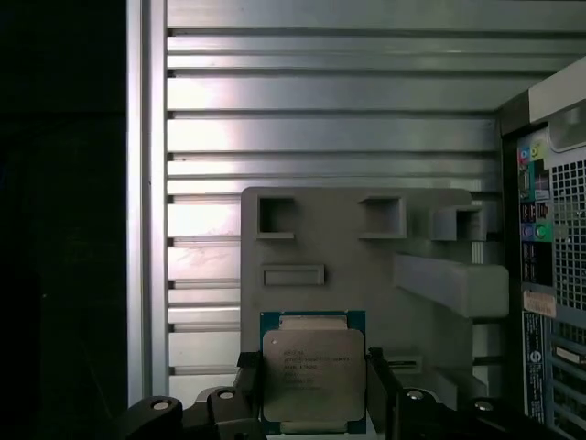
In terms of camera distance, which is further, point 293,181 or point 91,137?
point 91,137

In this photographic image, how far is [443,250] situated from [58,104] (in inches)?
49.81

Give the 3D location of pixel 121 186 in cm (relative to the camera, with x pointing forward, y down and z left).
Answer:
(116.1, -11.9, 54.5)

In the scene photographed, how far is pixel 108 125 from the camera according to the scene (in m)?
1.16

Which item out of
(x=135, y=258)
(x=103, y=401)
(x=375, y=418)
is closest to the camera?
(x=375, y=418)

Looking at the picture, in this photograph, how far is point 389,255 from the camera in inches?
13.36

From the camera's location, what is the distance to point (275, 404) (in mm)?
149

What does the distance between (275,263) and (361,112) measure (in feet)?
0.55

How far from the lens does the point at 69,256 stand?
3.777 ft

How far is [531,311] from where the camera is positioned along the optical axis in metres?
0.32

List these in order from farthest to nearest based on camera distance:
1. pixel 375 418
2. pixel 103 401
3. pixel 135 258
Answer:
pixel 103 401 → pixel 135 258 → pixel 375 418

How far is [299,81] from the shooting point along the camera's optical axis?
0.35m

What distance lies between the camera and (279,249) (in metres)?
0.34

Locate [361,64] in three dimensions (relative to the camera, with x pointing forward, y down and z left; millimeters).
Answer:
(350, -154, -68)

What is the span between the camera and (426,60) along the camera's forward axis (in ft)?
1.15

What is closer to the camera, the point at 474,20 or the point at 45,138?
the point at 474,20

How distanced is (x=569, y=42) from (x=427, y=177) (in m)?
0.20

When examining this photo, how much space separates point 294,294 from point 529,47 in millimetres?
335

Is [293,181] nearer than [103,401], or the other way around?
[293,181]

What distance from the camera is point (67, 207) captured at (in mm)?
1152

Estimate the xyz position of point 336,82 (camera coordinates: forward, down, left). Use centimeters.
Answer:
(34.8, -13.6, -4.4)

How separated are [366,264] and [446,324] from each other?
9.5 centimetres

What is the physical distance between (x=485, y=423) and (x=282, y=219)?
0.25 m
